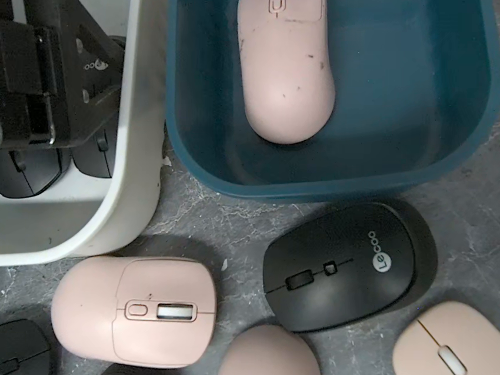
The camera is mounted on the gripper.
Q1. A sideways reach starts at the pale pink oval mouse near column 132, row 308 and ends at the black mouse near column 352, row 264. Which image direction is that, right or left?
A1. Right.

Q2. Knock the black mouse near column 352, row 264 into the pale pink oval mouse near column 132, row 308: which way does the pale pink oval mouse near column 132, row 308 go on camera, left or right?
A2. Left.

